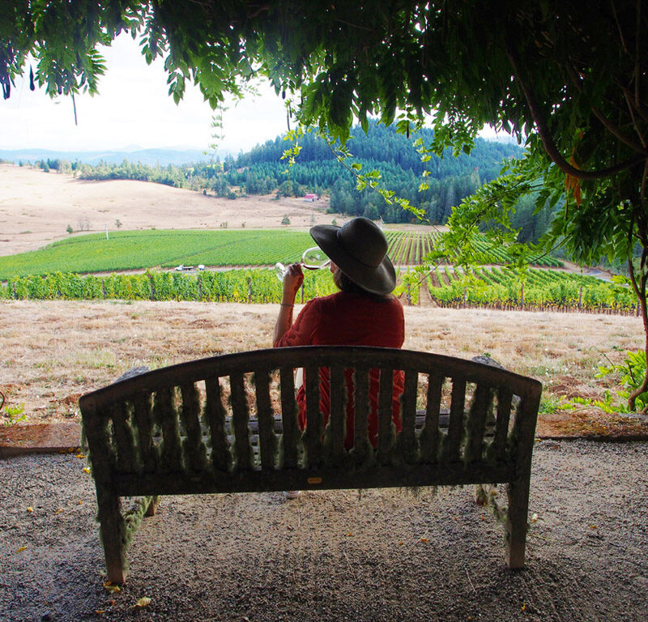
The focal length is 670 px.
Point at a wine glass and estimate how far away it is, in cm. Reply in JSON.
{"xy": [305, 262], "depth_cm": 278.4}
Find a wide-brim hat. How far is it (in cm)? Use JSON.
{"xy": [358, 253], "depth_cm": 246.3}
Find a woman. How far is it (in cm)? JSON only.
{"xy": [347, 312], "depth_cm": 239.3}
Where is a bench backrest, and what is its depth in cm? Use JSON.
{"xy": [270, 440], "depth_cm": 218.7}
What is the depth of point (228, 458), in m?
2.197
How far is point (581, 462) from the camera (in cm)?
309.2
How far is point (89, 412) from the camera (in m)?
2.096
